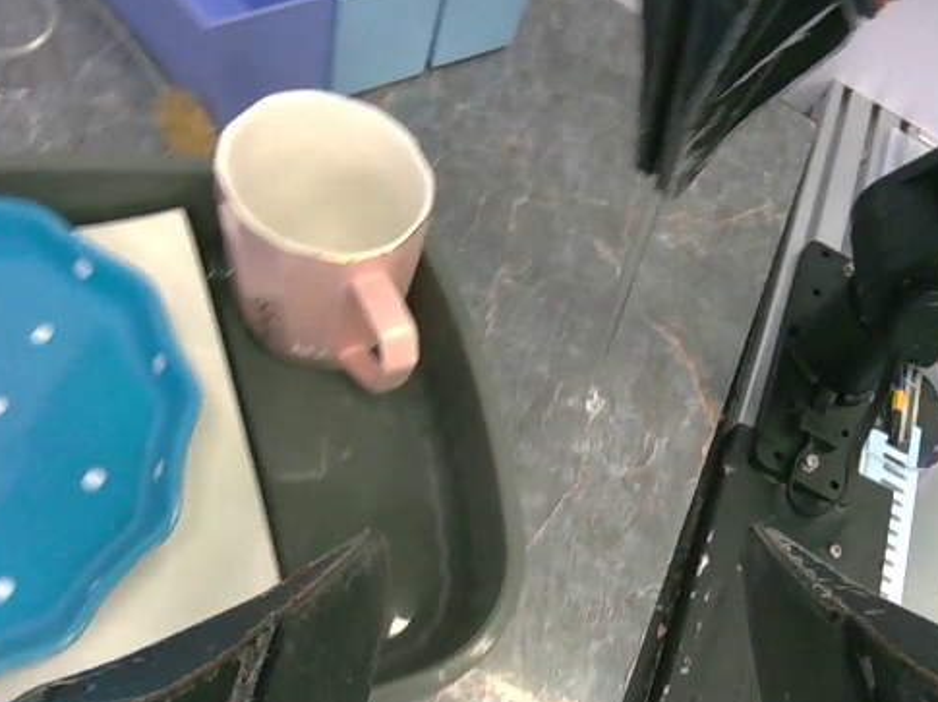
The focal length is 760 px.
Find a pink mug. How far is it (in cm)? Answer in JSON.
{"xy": [323, 180], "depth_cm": 34.5}
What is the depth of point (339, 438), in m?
0.37
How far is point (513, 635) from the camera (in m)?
0.36
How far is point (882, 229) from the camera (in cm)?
39.4
